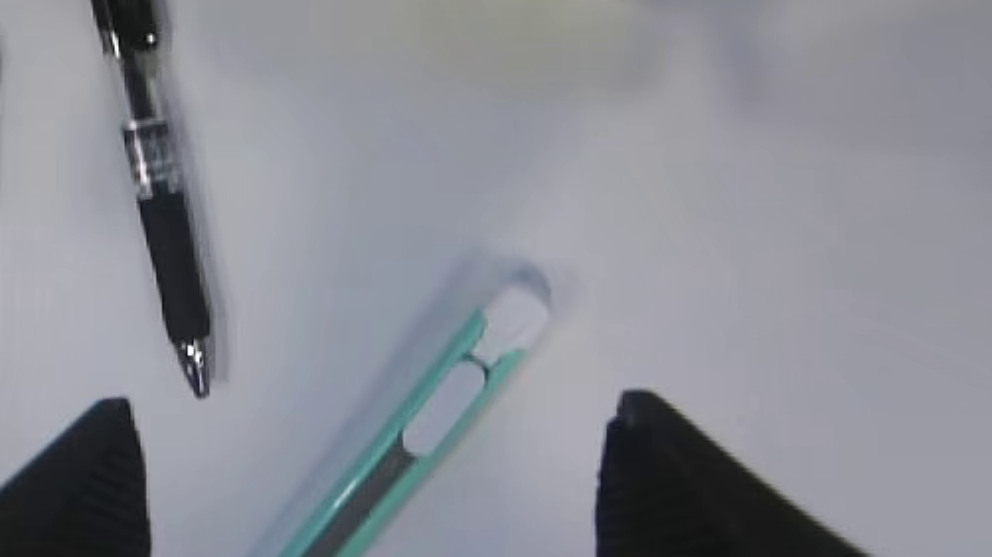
How much should the hand move up or down, in its own frame, to line up with the teal knife at (402,475) (mm)? Answer in JSON. Count up as positive.
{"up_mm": -90}
which way to nudge the arm for the teal knife at (402,475), left or right
Answer in JSON.
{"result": "right"}
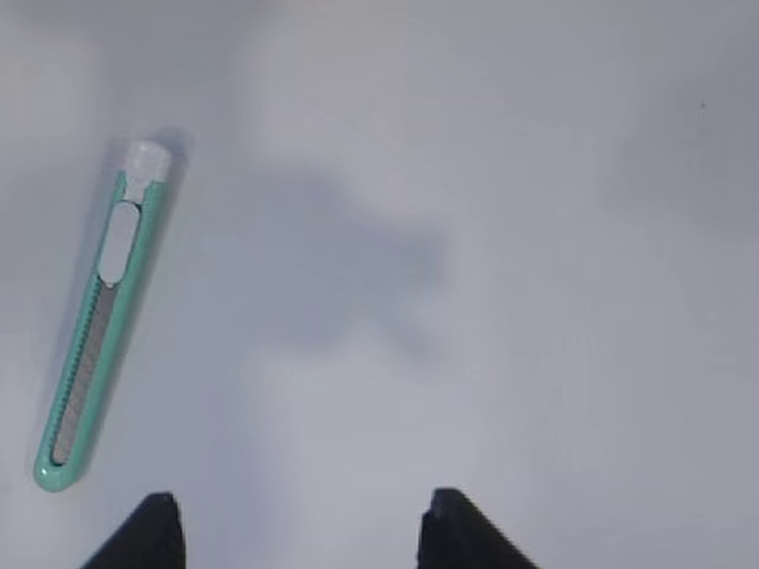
which way to nudge the arm for the green knife at (106,317), left or right
Answer in JSON.
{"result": "left"}
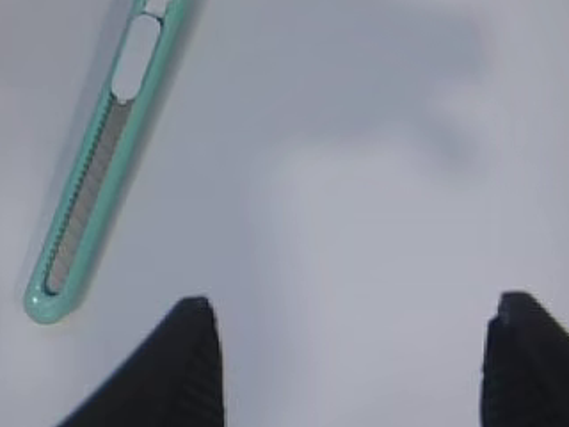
which way to nudge the arm for the teal knife at (114,162), left or right
Answer in JSON.
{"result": "left"}
